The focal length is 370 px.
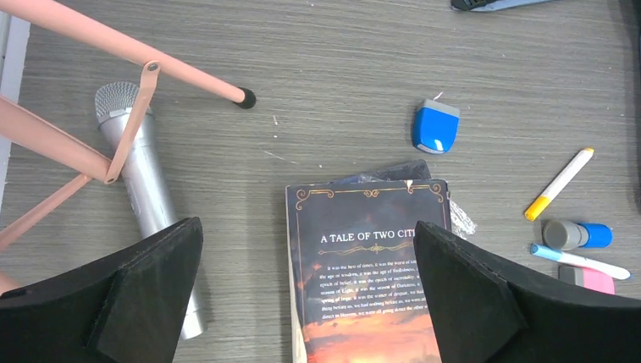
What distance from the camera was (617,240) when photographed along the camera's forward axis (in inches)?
17.18

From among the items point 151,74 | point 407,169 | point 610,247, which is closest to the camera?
point 151,74

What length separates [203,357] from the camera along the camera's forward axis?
0.331 m

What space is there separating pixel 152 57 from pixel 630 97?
0.568 meters

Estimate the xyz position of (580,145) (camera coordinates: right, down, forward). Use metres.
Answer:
(0.318, -0.044, 0.450)

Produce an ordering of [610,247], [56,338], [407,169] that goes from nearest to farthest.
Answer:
[56,338] → [407,169] → [610,247]

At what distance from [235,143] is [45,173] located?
177 millimetres

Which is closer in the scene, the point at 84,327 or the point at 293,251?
the point at 84,327

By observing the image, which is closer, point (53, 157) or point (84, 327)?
point (84, 327)

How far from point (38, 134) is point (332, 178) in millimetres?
249

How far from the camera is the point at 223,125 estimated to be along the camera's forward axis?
1.218 ft

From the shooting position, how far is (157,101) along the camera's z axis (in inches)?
14.30

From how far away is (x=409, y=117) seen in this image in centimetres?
41.3

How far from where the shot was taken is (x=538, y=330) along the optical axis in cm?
6.8

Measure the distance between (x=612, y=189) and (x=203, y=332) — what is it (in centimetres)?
49.4

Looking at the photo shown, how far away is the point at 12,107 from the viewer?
0.199m

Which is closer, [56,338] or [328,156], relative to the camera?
[56,338]

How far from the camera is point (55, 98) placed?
1.130 feet

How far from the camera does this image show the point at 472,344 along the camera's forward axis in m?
0.095

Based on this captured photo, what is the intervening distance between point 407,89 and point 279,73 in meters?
0.147

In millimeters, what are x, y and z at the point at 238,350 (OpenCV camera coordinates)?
(-76, 157, 337)

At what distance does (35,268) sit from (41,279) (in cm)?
1.1

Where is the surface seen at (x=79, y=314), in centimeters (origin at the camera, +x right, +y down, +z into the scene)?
(-4.7, 2.6, 7.0)
